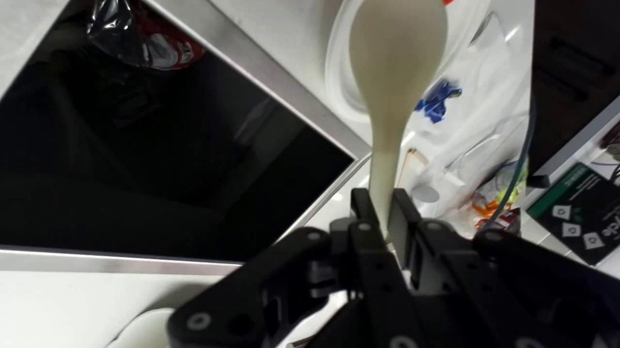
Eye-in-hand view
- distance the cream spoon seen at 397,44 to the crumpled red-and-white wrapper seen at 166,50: 35.2 centimeters.
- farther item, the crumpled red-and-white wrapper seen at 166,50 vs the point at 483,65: The crumpled red-and-white wrapper seen at 166,50.
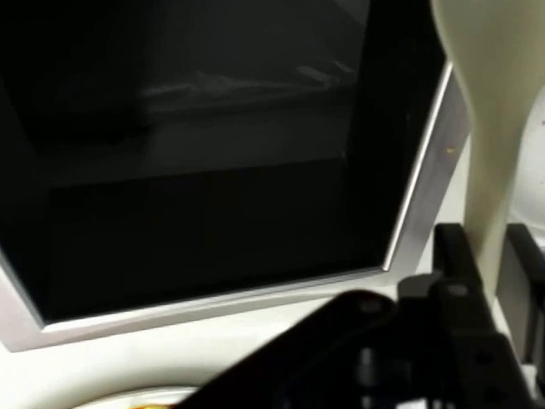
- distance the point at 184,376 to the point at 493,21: 26.2 centimeters.
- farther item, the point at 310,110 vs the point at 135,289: The point at 310,110.
